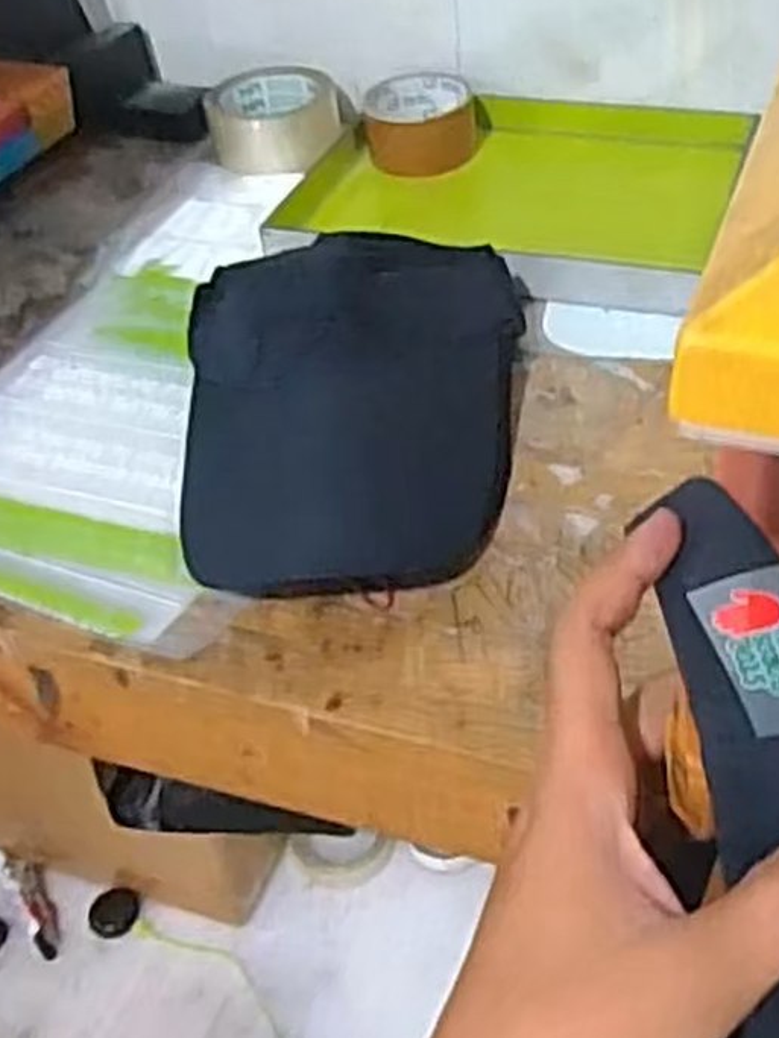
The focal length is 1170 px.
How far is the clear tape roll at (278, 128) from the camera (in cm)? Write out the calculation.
Opposite edges: (206, 119), (350, 119)
Physical size ~ 11.4 cm
Size in the image = 350 - 206 = 144 px
Depth = focal length * physical size / size in the image = 1170 * 11.4 / 144 = 92.6 cm
